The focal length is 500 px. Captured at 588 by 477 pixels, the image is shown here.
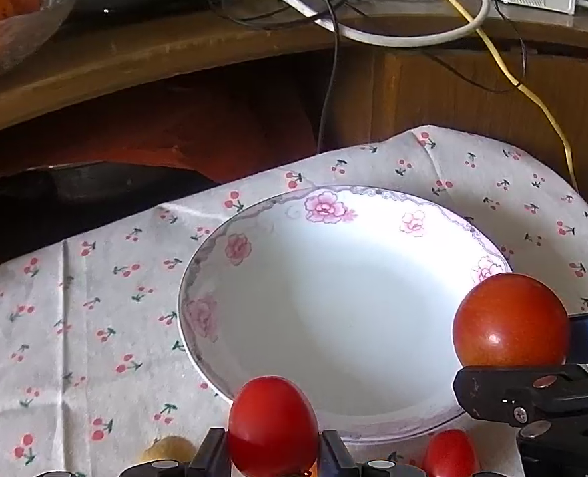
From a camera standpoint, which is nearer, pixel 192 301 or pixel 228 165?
pixel 192 301

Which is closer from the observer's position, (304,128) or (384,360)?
(384,360)

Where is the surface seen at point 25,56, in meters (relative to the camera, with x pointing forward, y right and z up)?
(0.297, -0.183, 0.135)

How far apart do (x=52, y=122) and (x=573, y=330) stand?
42.5 cm

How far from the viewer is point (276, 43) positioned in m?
0.325

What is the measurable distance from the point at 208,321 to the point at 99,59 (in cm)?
18.1

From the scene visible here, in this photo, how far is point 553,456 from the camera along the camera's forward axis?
83mm

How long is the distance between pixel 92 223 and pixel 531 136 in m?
0.414

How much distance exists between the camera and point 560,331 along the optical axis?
0.149 metres

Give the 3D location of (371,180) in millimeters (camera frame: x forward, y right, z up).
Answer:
(369, 57, 44)

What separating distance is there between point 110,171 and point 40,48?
0.126 meters

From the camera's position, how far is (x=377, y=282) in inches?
11.76

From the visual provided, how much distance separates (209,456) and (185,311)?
13.9cm

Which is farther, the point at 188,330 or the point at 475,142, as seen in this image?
the point at 475,142

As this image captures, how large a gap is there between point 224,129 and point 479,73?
0.735ft

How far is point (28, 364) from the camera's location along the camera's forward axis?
265 millimetres

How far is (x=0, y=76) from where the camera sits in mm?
288

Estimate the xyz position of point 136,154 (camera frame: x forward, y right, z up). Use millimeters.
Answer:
(376, -122, 69)

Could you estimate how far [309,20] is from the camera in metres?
0.317

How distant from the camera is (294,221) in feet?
1.061

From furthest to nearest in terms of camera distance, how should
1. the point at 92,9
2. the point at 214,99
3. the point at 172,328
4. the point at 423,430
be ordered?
the point at 214,99 → the point at 92,9 → the point at 172,328 → the point at 423,430

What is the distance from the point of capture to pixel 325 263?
0.311 meters

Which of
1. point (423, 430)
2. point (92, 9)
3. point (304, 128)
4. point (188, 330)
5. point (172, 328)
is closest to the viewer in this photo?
point (423, 430)
